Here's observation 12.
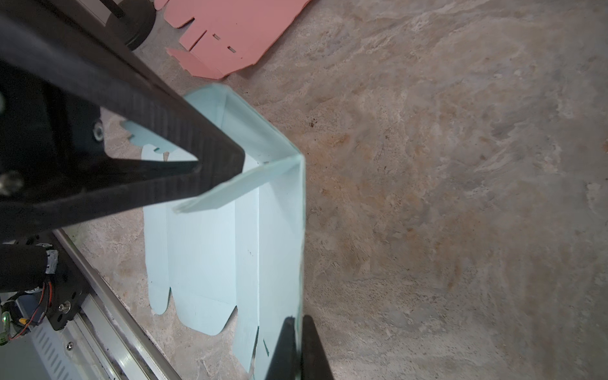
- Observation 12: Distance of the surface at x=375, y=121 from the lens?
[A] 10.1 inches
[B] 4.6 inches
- [A]
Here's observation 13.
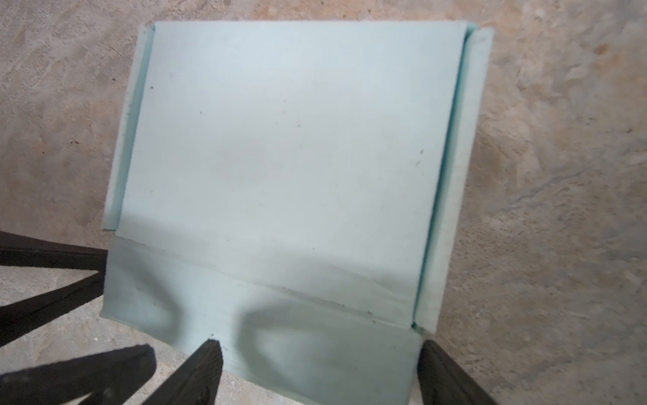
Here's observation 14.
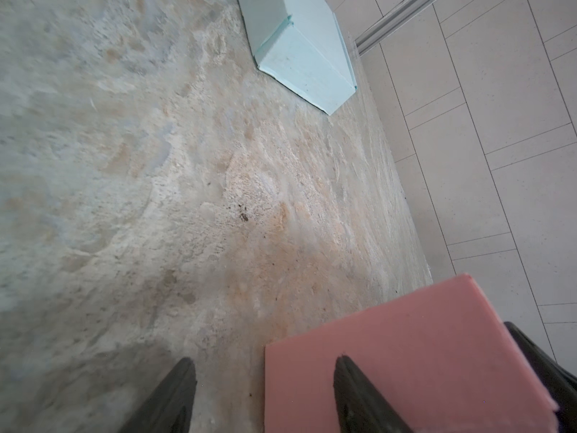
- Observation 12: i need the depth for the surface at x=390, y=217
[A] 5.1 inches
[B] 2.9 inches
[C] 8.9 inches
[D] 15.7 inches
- [C]
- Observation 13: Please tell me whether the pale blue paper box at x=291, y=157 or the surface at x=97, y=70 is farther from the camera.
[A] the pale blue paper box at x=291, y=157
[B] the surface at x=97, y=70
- [B]
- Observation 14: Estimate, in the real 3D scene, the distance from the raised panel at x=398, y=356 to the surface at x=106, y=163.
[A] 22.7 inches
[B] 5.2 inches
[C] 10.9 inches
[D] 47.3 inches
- [B]
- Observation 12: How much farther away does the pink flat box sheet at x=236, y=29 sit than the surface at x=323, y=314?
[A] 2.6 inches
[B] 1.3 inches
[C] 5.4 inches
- [C]
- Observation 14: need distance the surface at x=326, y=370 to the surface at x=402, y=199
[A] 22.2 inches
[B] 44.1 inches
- [A]
